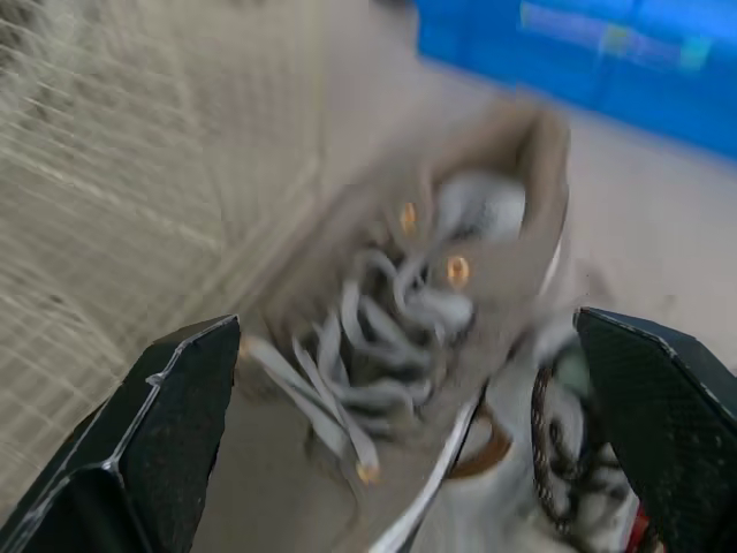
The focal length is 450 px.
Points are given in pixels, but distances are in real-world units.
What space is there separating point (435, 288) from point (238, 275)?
116mm

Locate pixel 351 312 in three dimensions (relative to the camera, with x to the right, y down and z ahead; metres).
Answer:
(-0.006, 0.012, 0.165)

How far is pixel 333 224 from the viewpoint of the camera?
0.255m

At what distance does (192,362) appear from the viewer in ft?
0.250

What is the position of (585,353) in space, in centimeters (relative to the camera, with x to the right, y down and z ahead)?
(4.7, 1.6, 9.6)

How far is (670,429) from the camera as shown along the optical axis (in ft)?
0.226

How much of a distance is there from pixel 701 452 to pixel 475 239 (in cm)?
11.9

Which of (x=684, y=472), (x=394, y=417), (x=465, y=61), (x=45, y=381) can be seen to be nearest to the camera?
(x=684, y=472)

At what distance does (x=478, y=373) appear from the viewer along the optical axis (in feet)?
0.531

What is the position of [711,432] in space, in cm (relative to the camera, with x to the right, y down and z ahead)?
(4.7, 2.1, 6.1)

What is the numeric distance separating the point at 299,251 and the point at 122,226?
0.335ft

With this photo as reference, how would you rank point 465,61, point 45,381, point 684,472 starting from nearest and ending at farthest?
1. point 684,472
2. point 45,381
3. point 465,61

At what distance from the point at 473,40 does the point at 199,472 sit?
0.331m

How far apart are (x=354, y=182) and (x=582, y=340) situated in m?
0.197

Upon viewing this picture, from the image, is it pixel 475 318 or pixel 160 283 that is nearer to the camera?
pixel 475 318

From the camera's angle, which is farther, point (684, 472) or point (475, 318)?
point (475, 318)

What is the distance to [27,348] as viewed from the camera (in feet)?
0.699

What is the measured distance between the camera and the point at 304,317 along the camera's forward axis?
16.8 cm

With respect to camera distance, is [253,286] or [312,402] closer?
[312,402]

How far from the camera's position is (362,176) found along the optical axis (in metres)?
0.276

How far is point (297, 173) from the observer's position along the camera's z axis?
0.898 ft

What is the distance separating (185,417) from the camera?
0.072 metres

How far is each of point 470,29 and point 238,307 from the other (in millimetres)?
248
